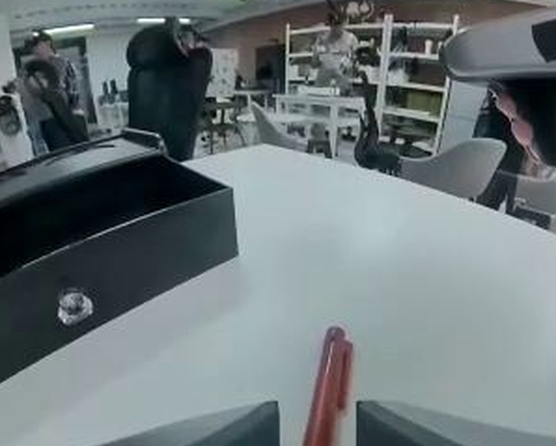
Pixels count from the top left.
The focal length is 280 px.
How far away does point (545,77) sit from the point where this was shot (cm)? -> 9.7 cm
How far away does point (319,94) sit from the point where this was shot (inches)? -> 103.9 in
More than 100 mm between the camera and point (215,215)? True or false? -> true
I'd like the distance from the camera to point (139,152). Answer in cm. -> 26.2 cm
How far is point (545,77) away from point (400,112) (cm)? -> 428.4 cm
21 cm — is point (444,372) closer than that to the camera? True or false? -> true
